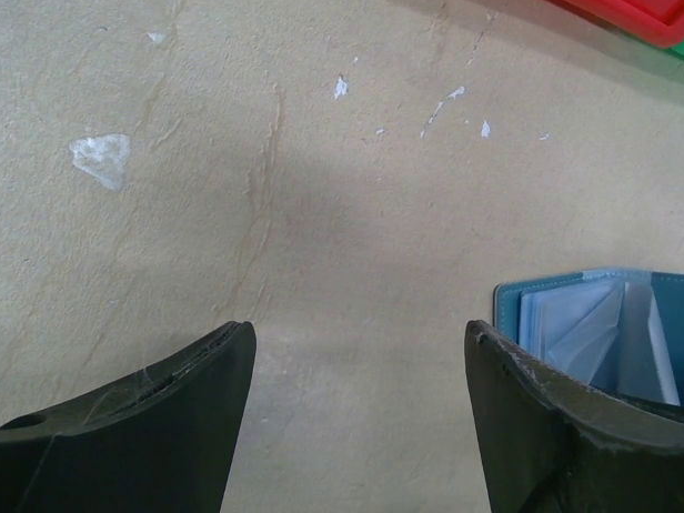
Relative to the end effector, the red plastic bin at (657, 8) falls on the right.
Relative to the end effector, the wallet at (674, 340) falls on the right.
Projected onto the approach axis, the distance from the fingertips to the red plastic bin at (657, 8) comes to 13 cm.
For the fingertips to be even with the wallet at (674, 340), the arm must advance 5 cm.
